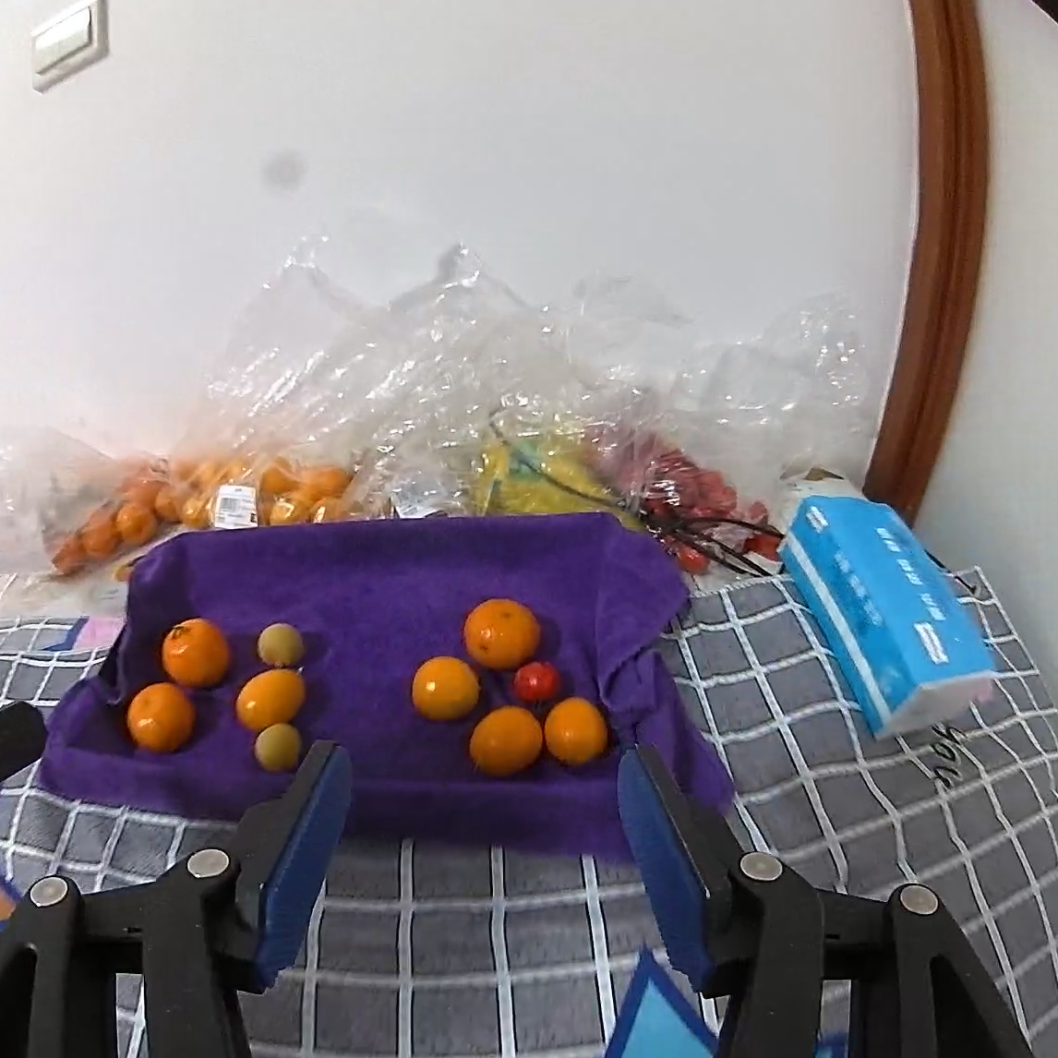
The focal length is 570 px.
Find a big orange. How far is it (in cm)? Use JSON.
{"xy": [501, 632], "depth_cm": 31.4}
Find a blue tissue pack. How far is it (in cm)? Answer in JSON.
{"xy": [912, 653], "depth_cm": 24.1}
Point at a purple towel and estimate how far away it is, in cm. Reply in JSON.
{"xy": [378, 599], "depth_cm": 38.0}
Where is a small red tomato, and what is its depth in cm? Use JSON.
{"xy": [537, 682], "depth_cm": 29.8}
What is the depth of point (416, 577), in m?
0.39
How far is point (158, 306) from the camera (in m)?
0.40
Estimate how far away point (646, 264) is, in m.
0.40
